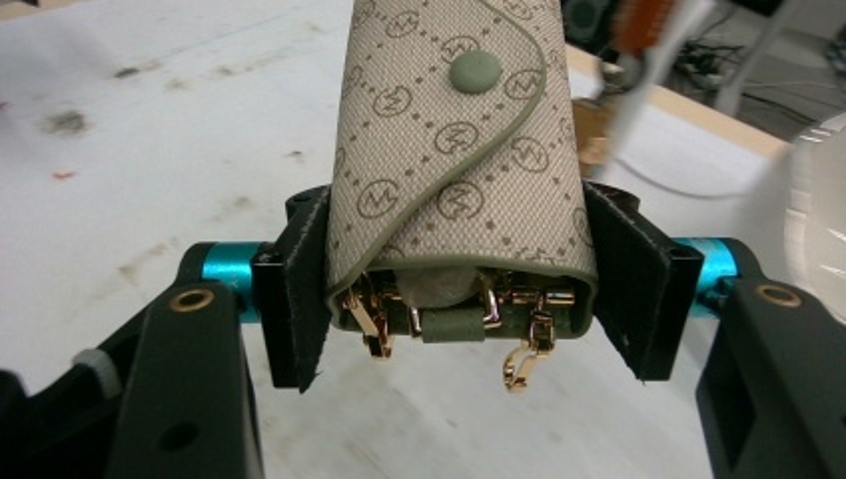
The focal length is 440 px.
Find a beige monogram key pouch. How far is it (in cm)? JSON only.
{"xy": [459, 204], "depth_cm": 8.8}
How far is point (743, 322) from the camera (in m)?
0.067
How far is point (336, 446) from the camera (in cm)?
17.4
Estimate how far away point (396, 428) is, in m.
0.180
